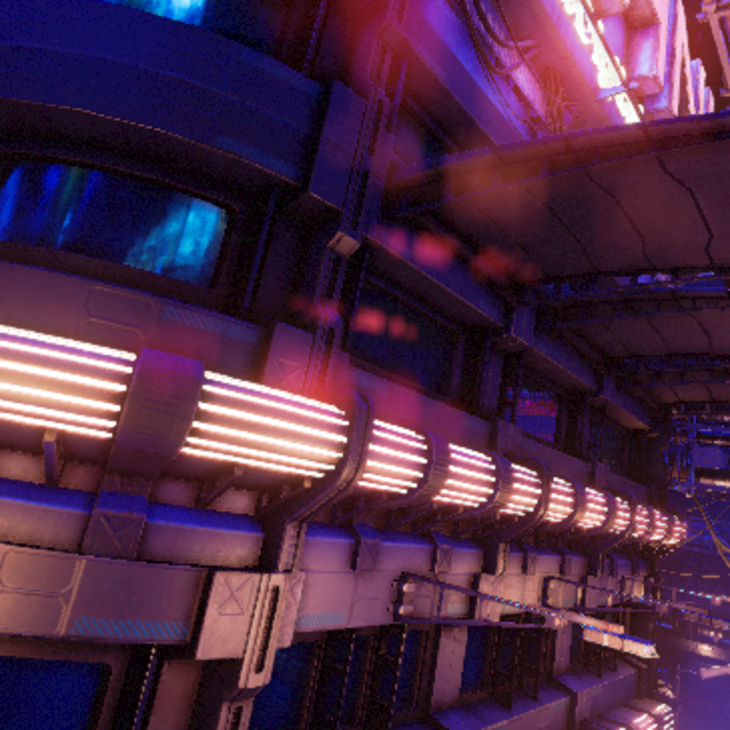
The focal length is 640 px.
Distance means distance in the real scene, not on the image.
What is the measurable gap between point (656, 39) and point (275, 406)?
1239 centimetres

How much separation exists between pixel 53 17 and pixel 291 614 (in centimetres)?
684

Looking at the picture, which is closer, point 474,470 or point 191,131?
point 191,131

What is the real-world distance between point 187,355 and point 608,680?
46.9 ft

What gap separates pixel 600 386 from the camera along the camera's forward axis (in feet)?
49.4

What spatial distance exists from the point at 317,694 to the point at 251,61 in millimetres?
7660

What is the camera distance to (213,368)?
650cm

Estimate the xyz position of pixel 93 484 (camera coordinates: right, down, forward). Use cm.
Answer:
(-250, 106, 627)

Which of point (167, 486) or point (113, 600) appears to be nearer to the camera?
point (113, 600)

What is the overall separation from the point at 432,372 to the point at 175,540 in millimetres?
5467

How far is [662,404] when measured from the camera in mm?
18614

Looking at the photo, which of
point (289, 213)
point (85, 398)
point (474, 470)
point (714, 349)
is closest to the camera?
point (85, 398)

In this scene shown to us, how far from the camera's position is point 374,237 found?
27.1 feet

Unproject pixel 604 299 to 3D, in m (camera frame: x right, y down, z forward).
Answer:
(4.36, -1.22, 11.36)

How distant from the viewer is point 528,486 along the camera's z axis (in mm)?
10158

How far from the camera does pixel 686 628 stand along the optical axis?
42.9m

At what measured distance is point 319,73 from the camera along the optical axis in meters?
7.78

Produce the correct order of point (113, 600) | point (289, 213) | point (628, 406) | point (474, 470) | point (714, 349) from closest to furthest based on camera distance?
point (113, 600) < point (289, 213) < point (474, 470) < point (714, 349) < point (628, 406)

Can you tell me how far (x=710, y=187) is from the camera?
22.9 ft

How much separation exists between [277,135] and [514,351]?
6.95m

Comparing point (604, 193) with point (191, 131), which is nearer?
point (191, 131)

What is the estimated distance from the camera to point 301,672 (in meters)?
8.65

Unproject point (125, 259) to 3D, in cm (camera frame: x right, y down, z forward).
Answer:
(-256, -117, 694)
